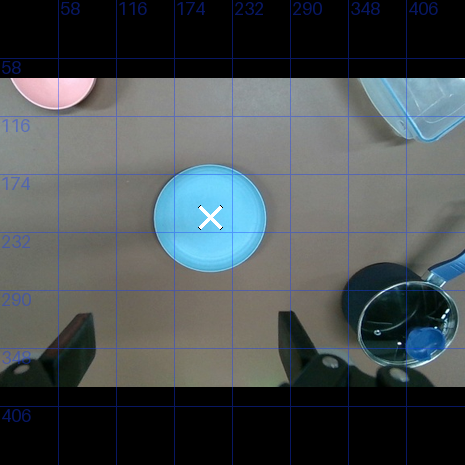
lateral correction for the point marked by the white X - Right: 1.9 cm.
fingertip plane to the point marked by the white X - 41.9 cm.
